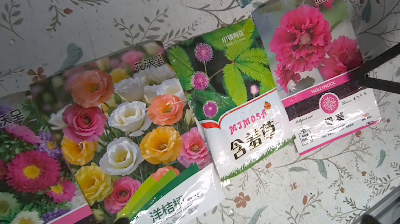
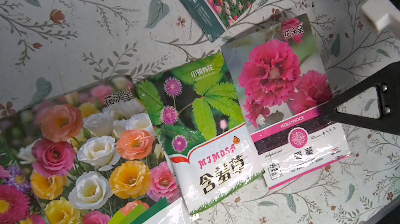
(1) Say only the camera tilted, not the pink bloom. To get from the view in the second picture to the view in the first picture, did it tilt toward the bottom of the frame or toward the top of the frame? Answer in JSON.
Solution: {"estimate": "toward the bottom of the frame"}
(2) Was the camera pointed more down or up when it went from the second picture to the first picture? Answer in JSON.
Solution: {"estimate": "down"}
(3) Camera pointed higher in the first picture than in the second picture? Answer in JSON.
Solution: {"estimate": "no"}
